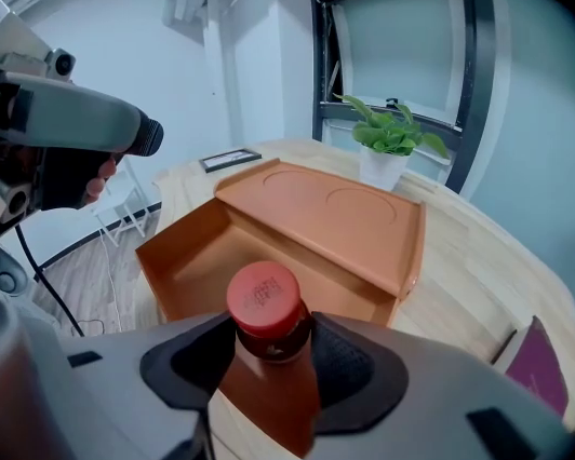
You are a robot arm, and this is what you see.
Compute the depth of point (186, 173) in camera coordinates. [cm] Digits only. 48.8
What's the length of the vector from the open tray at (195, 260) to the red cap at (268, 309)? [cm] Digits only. 18.6
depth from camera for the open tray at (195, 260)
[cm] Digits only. 20.1
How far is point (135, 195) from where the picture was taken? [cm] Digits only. 137.6
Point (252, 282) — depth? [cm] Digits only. 6.6
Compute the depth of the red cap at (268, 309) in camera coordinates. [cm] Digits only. 5.9
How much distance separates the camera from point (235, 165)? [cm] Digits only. 50.4
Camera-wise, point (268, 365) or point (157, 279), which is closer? point (268, 365)
